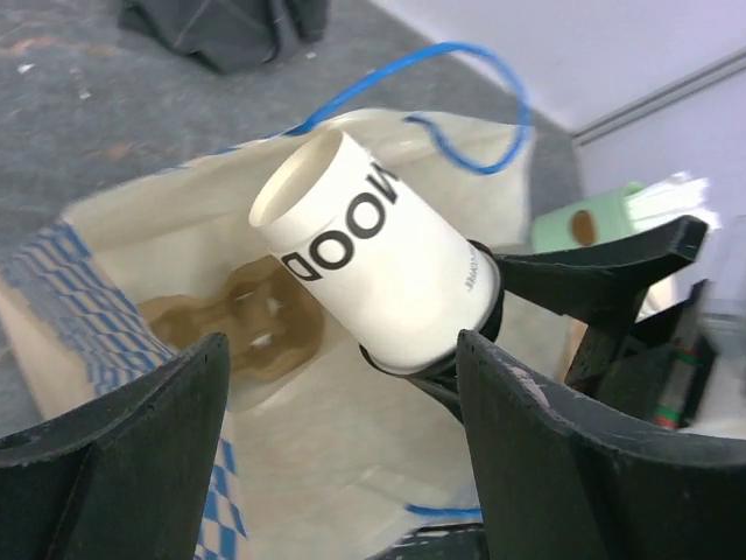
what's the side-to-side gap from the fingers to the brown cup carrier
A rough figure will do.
7 cm to the left.
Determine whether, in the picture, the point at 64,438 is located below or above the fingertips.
Below.
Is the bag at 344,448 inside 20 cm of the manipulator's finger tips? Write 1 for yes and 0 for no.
0
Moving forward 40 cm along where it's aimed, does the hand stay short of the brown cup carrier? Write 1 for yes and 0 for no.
0
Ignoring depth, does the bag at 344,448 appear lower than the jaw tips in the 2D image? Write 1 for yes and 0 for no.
1.
